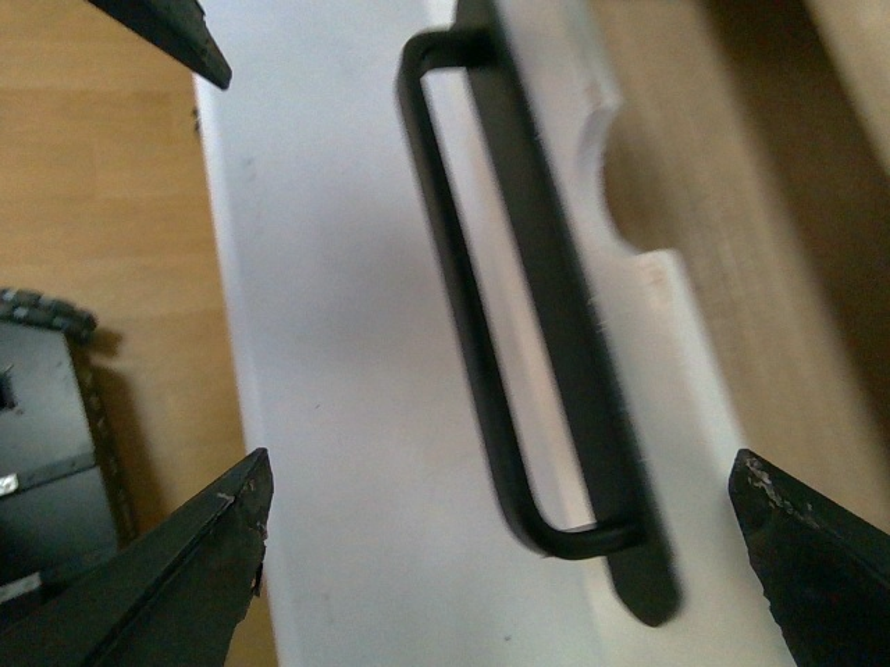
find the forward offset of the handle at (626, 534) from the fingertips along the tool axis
2.3 cm
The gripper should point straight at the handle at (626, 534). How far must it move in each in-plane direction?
Right 3.9 cm and down 4.5 cm
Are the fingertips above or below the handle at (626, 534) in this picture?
Above
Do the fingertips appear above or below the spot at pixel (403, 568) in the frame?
Above
